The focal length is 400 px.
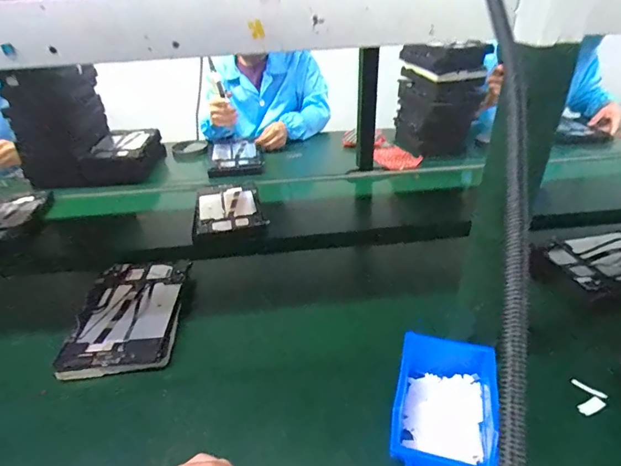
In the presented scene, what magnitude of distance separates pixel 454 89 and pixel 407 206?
0.352m

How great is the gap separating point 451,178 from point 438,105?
22.2 cm

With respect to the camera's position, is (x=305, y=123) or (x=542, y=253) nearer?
(x=542, y=253)

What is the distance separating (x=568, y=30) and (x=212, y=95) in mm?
1076

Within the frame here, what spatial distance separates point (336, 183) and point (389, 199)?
152 mm

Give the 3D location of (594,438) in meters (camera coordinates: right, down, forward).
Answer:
(0.338, 0.245, 0.480)

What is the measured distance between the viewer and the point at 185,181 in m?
1.149

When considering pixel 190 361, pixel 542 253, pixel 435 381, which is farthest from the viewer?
pixel 542 253

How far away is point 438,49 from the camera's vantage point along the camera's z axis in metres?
1.058

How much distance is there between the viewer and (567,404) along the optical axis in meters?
0.509

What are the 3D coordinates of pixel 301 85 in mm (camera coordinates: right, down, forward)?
(-32, -517, 1409)

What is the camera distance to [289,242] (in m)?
0.847

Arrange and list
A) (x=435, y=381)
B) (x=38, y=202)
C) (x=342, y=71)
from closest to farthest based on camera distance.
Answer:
(x=435, y=381), (x=38, y=202), (x=342, y=71)

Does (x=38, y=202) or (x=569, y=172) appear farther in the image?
(x=569, y=172)

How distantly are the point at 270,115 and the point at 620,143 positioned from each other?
1.130 m

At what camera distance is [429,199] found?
111.2 centimetres

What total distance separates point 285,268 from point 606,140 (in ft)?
3.765

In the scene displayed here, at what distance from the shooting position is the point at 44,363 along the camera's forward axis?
1.905ft

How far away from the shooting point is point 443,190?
1104mm

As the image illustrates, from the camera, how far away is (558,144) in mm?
1293

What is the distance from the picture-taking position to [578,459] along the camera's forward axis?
0.473m

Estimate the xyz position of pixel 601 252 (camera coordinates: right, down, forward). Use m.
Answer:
(0.521, 0.034, 0.719)

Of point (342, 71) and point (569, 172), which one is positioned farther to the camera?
point (342, 71)
